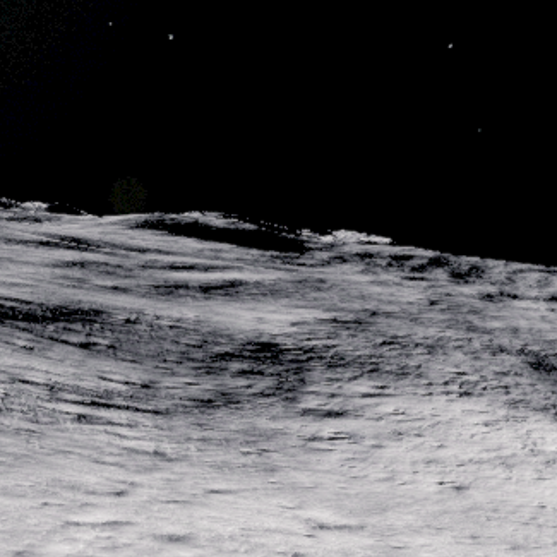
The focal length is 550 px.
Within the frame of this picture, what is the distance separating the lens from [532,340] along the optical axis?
59.5 m

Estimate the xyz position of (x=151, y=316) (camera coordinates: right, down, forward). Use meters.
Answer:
(-10.14, 3.16, 42.37)

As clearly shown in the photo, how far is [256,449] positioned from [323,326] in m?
34.9

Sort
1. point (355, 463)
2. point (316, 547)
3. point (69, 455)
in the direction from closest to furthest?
point (316, 547) → point (69, 455) → point (355, 463)

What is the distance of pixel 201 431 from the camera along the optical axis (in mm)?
19886

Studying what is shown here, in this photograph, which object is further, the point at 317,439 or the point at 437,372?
the point at 437,372

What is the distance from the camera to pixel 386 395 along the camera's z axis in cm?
3185

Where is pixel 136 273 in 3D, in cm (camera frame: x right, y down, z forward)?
(-1870, -36, 6985)

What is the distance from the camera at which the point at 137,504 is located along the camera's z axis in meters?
10.8

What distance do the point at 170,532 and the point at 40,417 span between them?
888 cm

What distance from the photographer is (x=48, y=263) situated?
62583 mm

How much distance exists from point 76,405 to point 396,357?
28847 mm

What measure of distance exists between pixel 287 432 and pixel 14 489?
43.9ft

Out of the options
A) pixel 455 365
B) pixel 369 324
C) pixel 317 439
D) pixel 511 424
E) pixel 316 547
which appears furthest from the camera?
pixel 369 324

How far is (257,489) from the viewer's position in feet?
46.9

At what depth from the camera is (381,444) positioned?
22.5 m

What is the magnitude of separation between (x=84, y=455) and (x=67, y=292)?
33.3 metres

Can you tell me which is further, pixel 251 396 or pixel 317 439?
pixel 251 396

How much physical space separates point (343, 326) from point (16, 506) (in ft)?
156

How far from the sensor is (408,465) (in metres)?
19.9

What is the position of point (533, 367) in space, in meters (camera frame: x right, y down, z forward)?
(20.78, 7.63, 47.36)

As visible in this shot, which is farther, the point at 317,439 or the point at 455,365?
the point at 455,365

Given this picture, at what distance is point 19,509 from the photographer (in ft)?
29.3
